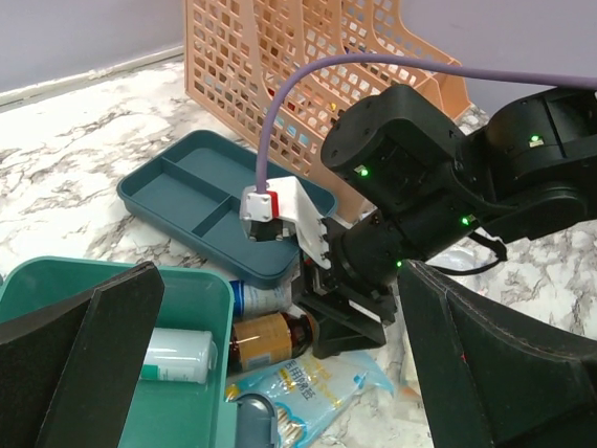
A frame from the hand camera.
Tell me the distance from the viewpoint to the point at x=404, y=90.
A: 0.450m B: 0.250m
B: 0.250m
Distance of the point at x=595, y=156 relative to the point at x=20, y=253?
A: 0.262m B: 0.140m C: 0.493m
C: 0.493m
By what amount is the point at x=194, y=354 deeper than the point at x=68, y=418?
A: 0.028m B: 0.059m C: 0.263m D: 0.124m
C: 0.263m
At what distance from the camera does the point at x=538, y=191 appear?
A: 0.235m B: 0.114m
A: 0.235m
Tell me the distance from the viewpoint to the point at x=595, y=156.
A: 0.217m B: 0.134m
A: 0.217m
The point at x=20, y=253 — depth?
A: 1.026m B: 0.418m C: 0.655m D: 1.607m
B: 0.418m
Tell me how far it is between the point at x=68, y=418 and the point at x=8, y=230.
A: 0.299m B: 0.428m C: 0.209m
B: 0.428m
